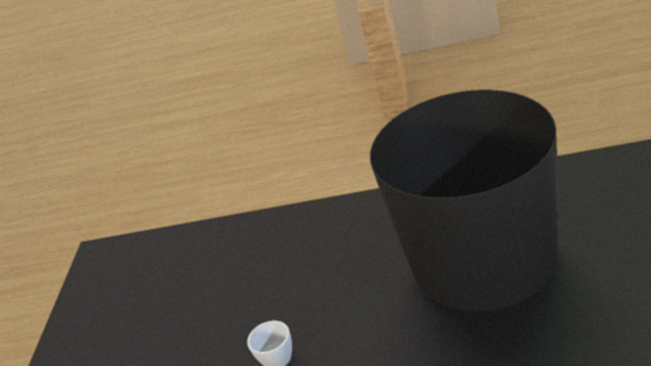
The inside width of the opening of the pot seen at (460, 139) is 20 centimeters.
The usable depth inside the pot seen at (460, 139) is 17 centimeters.
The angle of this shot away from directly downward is 56 degrees.
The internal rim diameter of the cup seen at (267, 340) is 4 centimeters.
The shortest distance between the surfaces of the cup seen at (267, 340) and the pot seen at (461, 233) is 16 centimeters.
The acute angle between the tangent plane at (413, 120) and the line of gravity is 3 degrees.
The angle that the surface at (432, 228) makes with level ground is 86 degrees.
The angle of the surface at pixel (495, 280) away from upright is 5 degrees.
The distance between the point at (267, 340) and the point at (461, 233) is 27 centimeters.
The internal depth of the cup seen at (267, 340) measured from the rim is 3 centimeters.
